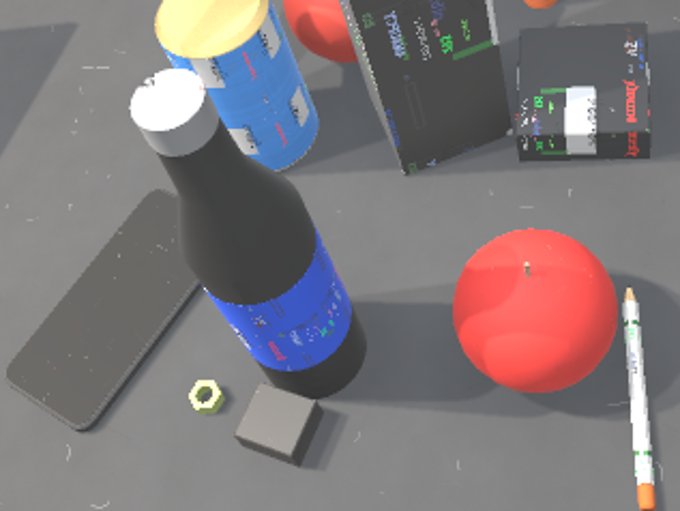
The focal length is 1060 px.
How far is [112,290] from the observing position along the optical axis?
0.64 meters

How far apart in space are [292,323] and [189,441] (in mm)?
122

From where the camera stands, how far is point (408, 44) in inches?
21.59

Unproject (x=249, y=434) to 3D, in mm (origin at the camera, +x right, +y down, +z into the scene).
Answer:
(-47, 93, 564)

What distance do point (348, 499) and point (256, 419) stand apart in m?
0.06

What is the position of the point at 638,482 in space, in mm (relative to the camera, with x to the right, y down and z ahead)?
(144, 109, 520)

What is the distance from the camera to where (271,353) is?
0.54m

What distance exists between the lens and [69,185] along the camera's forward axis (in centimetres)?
70.0

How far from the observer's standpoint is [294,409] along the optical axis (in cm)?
56.5

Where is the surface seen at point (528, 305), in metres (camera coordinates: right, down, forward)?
(0.089, 0.024, 0.502)

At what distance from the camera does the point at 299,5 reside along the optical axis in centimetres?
64.9

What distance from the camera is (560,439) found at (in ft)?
1.78

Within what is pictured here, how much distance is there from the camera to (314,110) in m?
0.67

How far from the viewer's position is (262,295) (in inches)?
18.96
